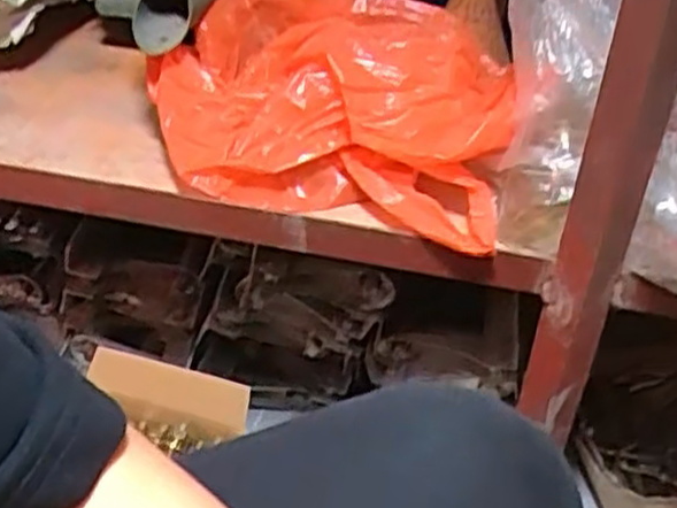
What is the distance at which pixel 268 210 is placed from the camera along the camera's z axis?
0.564 m

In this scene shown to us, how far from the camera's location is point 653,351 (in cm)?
84.1

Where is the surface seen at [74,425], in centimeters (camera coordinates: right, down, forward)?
(-7.6, 5.0, 25.6)

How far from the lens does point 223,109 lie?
562 mm

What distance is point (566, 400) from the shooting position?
584mm

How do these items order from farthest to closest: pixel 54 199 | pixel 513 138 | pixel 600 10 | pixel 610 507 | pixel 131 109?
pixel 610 507
pixel 131 109
pixel 54 199
pixel 513 138
pixel 600 10

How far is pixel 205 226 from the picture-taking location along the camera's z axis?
1.912ft

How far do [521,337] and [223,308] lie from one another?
0.824 feet

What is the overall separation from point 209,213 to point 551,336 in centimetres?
22.9

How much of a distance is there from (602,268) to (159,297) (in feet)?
1.336

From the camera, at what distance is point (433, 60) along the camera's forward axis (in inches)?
22.37

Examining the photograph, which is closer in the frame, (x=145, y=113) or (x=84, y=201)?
(x=84, y=201)

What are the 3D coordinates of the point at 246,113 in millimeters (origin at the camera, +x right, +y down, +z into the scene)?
(-58, -89, 564)

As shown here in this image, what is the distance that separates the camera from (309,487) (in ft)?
1.044

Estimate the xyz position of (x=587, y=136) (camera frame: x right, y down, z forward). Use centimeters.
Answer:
(13.8, -6.5, 49.3)

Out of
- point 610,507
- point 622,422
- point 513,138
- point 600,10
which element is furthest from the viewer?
point 622,422

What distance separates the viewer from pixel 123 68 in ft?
2.348

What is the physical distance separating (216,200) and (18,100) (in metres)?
0.208

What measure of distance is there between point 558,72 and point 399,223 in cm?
12.9

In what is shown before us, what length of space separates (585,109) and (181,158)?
24.5cm

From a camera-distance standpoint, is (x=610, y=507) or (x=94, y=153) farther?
(x=610, y=507)

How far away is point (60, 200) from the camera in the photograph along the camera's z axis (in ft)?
1.977
